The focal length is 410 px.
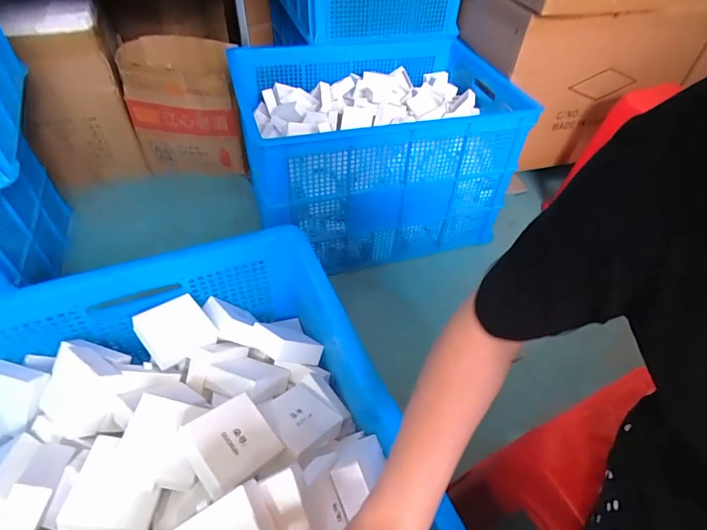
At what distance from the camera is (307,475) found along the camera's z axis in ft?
1.543

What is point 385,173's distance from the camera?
114.7 centimetres

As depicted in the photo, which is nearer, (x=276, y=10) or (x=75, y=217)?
(x=75, y=217)

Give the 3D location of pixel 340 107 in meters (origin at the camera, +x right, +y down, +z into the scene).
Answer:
(-0.040, -0.514, 1.339)

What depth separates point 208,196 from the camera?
5.264 ft

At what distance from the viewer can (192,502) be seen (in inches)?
20.19

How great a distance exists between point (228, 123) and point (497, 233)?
3.927 feet

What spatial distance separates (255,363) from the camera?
0.728 m

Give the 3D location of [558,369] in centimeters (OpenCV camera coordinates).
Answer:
(25.5, 12.9, 50.0)

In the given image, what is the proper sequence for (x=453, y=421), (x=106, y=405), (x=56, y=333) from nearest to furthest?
(x=453, y=421) < (x=106, y=405) < (x=56, y=333)

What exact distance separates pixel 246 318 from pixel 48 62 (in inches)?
47.41

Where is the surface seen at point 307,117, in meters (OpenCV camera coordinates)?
(-0.139, -0.450, 1.253)

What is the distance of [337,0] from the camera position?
1332 mm

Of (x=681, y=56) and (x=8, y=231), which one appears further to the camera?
(x=681, y=56)

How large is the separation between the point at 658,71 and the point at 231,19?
1.774 m

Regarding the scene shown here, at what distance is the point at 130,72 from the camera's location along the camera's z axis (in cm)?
143.7

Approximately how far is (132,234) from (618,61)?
1872 mm

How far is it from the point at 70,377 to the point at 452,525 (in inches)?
21.99

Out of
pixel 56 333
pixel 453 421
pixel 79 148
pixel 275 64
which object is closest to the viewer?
pixel 453 421

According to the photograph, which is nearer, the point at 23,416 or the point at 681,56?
the point at 23,416

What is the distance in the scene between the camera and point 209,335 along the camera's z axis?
2.359ft

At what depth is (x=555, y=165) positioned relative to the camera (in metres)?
1.629

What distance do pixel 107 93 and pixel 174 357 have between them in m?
1.244
